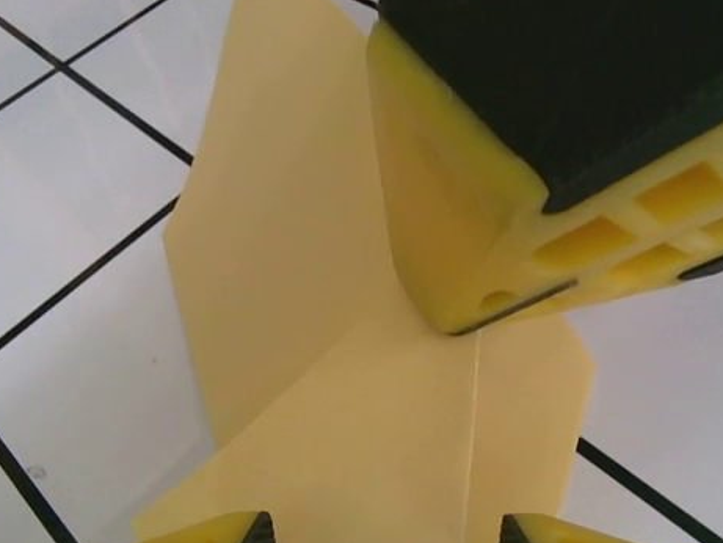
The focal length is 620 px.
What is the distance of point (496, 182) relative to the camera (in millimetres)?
62

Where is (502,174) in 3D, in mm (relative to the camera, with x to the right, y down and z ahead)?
(14, -9, 61)

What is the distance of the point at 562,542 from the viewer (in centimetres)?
7.7

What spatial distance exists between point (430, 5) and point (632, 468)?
0.115 m

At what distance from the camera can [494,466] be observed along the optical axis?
142 mm

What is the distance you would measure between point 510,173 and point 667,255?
1.43 inches

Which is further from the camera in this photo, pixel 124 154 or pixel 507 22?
pixel 124 154

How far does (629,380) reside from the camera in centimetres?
15.0

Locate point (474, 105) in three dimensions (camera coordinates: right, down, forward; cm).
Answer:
(1.2, -1.7, 6.4)

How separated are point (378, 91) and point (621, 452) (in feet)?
0.352

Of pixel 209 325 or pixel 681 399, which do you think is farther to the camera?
pixel 209 325

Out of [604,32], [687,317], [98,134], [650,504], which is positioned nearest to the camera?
[604,32]

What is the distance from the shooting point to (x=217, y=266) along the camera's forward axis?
182mm

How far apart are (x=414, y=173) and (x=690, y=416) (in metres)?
0.108

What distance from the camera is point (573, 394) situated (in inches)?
5.90

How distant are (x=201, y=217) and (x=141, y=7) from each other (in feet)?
0.461

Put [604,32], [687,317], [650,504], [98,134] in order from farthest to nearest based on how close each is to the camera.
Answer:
1. [98,134]
2. [687,317]
3. [650,504]
4. [604,32]

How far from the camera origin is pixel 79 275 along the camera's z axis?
0.642 ft

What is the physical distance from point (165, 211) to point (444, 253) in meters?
0.147

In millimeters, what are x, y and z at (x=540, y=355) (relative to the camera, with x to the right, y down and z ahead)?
(46, 22, 157)

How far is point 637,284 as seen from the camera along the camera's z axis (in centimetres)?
8.9

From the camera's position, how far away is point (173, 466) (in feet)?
0.507

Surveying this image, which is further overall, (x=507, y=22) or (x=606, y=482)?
(x=606, y=482)
